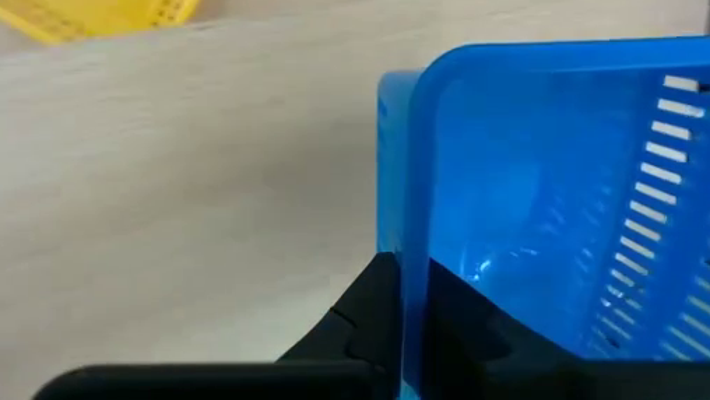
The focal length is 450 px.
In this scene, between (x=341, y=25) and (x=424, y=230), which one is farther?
(x=341, y=25)

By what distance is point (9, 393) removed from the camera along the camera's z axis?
0.168 metres

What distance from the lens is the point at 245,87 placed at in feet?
0.551

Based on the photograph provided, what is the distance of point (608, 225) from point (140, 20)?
0.895 feet

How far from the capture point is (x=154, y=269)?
176mm

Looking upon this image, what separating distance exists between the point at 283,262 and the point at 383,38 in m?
0.104

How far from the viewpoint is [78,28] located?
26.1 cm

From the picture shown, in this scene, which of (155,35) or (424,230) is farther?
(155,35)

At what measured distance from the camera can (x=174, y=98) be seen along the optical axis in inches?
6.29

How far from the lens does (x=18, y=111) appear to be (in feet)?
0.469

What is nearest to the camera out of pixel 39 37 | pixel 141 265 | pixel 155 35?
pixel 155 35

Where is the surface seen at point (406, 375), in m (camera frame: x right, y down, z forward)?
(0.010, 0.033, 0.086)

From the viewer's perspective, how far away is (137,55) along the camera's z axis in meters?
0.150

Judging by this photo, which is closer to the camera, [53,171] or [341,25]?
[53,171]

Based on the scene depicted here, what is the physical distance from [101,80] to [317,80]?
76 millimetres

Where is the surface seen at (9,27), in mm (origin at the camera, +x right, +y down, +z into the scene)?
(-191, -95, 246)

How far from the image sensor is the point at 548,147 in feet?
0.511

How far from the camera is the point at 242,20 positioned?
16.0 centimetres

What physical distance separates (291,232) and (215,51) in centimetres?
7.9

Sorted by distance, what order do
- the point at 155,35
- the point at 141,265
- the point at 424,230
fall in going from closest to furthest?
the point at 424,230, the point at 155,35, the point at 141,265

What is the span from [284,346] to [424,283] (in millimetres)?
149

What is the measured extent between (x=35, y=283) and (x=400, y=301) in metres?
0.145

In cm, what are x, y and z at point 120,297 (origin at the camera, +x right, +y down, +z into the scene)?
(-9.0, 3.7, 17.4)
